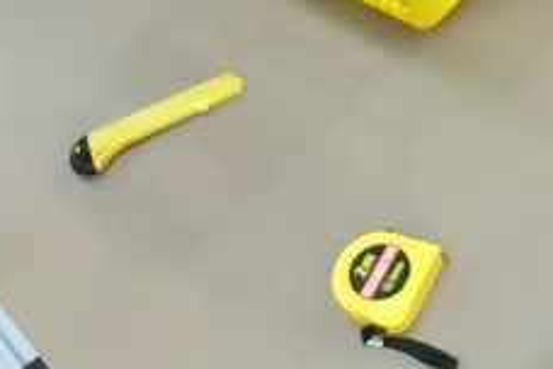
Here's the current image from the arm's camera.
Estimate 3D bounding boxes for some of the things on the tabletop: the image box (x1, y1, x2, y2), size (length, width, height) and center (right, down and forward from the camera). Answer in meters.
1. yellow utility knife: [70, 73, 245, 177]; [0.143, 0.029, 0.017]; [-0.093, -0.048, 0.672] m

